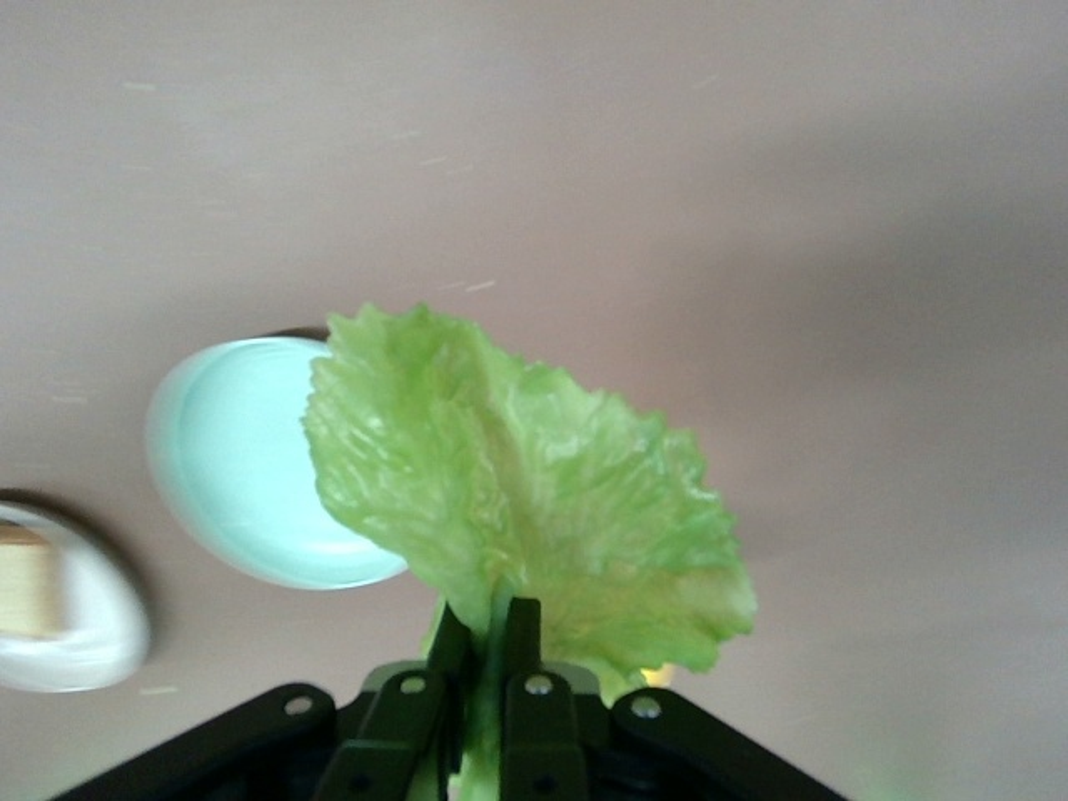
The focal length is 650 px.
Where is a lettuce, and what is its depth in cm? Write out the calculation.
Position in the image: (509, 479)
Edge pixels: (309, 403), (751, 618)
Apparent size = √((751 - 309)² + (618 - 403)²) = 492 px
True size ≈ 12.6 cm
Depth = focal length · true size / apparent size = 650 · 12.6 / 492 = 16.6 cm
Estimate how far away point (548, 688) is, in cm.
11.6
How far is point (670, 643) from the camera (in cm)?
16.1
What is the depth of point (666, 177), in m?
0.36
